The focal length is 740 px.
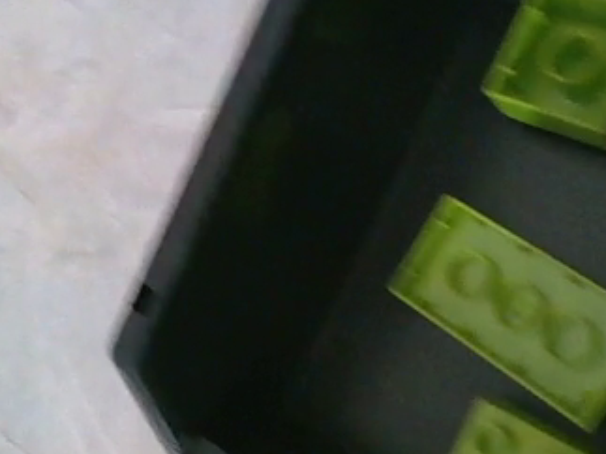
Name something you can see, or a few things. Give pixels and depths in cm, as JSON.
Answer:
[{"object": "black rectangular plastic bin", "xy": [214, 302], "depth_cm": 18.5}]

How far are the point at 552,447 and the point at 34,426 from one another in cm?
21.5

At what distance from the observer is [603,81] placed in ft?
0.595

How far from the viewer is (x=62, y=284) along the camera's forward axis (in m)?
0.304

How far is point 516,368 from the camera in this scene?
190 millimetres

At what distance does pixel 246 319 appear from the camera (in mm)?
200

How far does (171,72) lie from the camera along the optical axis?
0.289 meters

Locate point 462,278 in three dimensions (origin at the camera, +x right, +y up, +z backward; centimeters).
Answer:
(4.4, -1.4, -20.0)

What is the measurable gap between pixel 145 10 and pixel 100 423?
164 mm

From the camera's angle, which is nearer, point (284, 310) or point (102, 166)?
point (284, 310)

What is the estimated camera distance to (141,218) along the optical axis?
28.6 centimetres

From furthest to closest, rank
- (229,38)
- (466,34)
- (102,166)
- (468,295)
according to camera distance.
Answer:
(102,166), (229,38), (466,34), (468,295)

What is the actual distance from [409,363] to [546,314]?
0.047 meters

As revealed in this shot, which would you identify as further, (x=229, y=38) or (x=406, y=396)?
(x=229, y=38)

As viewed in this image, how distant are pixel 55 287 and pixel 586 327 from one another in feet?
0.700

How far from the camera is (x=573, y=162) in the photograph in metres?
0.202

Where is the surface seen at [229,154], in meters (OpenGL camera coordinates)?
(-0.016, 0.016, -0.168)

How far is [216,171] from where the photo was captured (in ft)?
0.555
